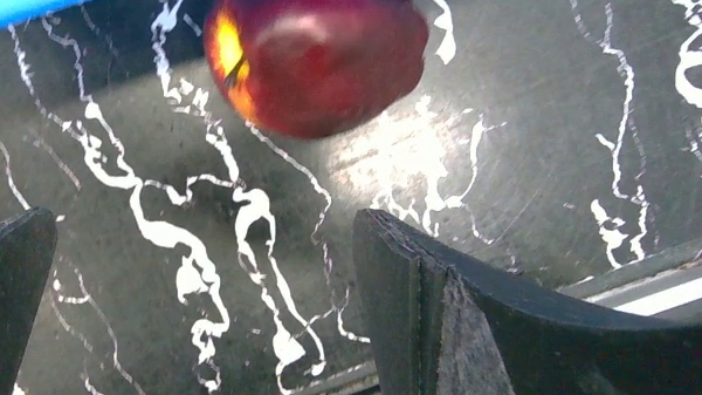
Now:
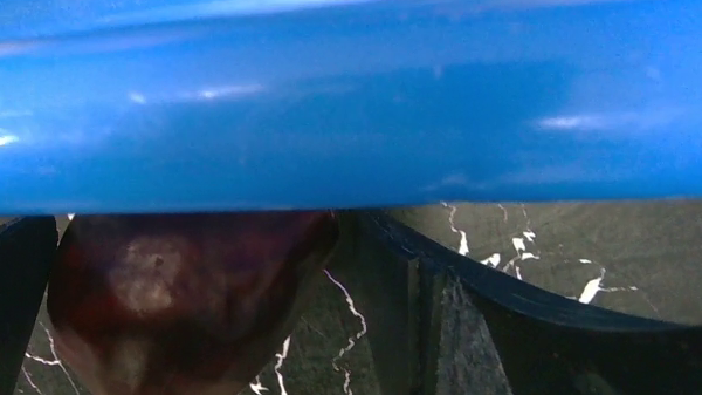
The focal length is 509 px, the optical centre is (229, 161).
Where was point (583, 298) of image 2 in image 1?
[473, 139]
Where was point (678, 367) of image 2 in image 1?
on the gripper
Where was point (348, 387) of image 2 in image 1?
[327, 257]
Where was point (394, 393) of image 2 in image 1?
on the gripper
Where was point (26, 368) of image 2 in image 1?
[60, 312]
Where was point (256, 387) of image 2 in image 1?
[256, 276]
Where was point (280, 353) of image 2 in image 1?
[269, 240]
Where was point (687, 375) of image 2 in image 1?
on the gripper
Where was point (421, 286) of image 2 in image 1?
on the gripper
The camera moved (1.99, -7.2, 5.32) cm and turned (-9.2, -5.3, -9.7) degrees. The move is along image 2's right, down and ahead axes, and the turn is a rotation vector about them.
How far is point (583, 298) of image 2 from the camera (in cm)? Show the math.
Same point in image 1: (473, 139)
Lens distortion: small
Without the rotation = (473, 139) rotated by (9.2, 5.3, 9.7) degrees = (545, 102)
Shift in y = 102 − 298 = -196 px
Pixels from centre = 102 − 161 = -59 px
Depth = (focal length × move down − pixels from centre × move ahead) / shift = (509 × (-7.2) − (-59) × 5.32) / (-196) = (-3664.8 − (-313.88)) / (-196) = -3350.92 / (-196) = 17.1 cm
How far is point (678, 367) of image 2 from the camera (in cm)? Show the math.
Same point in image 1: it moves with the camera, so can't triangulate
Estimated depth ≈ 4.8 cm
